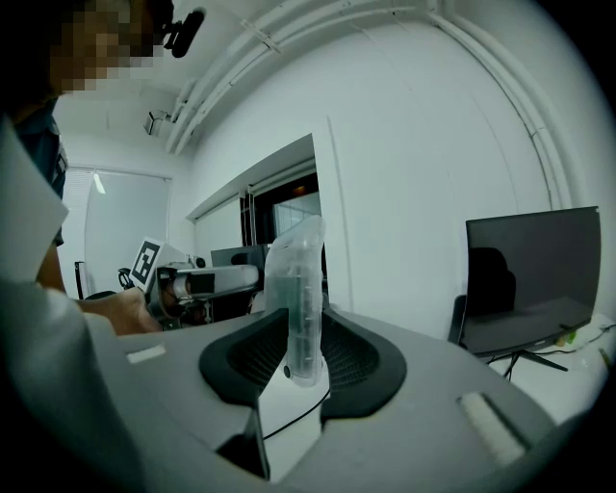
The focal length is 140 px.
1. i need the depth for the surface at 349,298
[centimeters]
58.4 centimeters
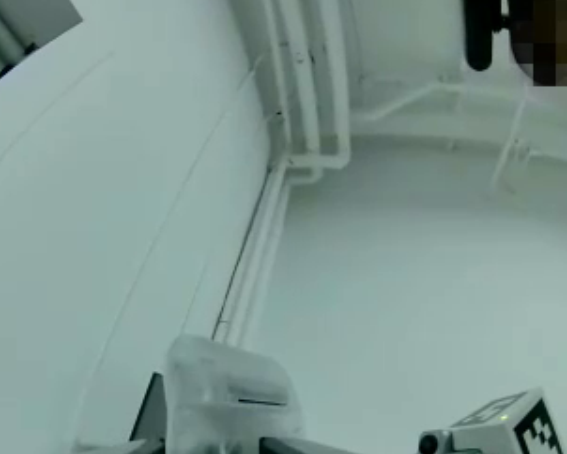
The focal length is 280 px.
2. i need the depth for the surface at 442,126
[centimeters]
213.5 centimeters
